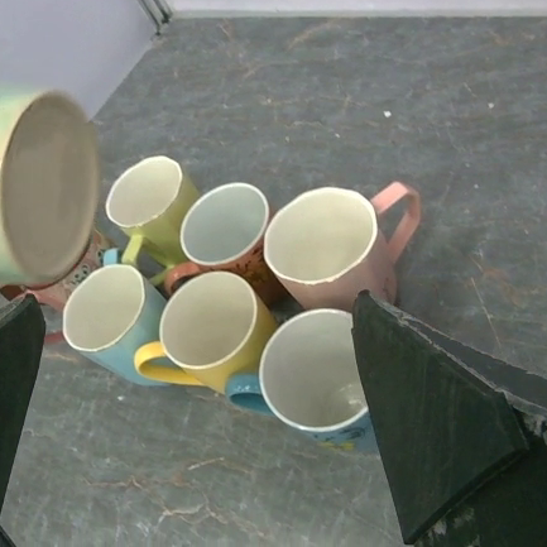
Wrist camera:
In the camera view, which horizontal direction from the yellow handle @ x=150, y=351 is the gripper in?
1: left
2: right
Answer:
2
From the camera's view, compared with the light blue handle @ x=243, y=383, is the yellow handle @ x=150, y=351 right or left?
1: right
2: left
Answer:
2
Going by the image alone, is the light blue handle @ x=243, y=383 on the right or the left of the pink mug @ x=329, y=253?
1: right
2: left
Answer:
2
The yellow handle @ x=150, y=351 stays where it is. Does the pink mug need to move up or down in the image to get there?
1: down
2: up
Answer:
1
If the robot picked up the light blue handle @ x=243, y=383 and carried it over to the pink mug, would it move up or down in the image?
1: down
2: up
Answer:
2
